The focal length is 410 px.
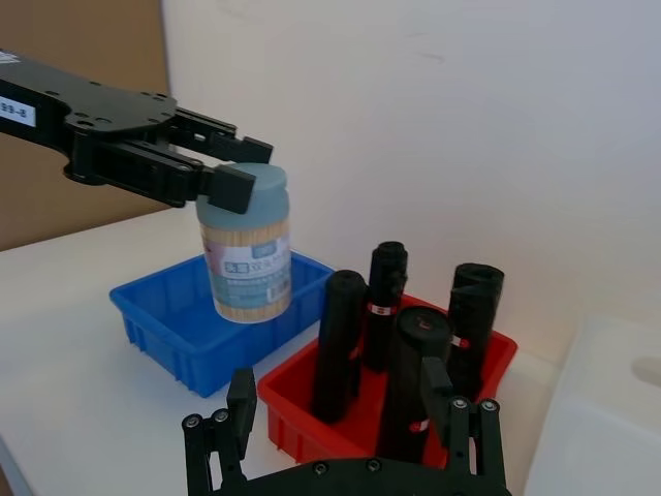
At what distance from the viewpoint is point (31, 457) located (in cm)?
37.3

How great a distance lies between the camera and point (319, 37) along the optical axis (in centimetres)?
59.6

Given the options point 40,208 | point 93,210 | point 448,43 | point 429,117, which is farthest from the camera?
point 93,210

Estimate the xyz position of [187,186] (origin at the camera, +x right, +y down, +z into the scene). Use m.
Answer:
(-0.060, -0.027, 0.173)

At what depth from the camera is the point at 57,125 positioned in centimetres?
18.1

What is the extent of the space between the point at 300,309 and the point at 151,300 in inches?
7.66

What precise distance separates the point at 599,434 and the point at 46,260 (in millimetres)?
821

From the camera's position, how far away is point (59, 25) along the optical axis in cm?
67.3

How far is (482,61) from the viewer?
0.47 metres

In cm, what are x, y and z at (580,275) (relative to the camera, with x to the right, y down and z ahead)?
(29.8, 3.2, 47.6)

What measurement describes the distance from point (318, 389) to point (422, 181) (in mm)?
318

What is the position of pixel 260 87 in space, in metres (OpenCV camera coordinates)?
(-0.117, -0.278, 0.698)

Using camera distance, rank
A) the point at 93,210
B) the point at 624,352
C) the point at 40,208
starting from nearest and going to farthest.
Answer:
the point at 624,352 → the point at 40,208 → the point at 93,210

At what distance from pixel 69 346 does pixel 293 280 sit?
0.30 meters

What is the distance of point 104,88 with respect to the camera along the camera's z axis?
21.1 centimetres

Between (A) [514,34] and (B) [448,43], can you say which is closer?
(A) [514,34]

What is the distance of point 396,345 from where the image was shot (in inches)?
12.24

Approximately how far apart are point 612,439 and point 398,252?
11.58 inches

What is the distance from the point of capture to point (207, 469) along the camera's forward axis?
12.2 cm

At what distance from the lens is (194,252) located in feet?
2.43

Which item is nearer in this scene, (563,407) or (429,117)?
(563,407)

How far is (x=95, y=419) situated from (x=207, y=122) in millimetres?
346
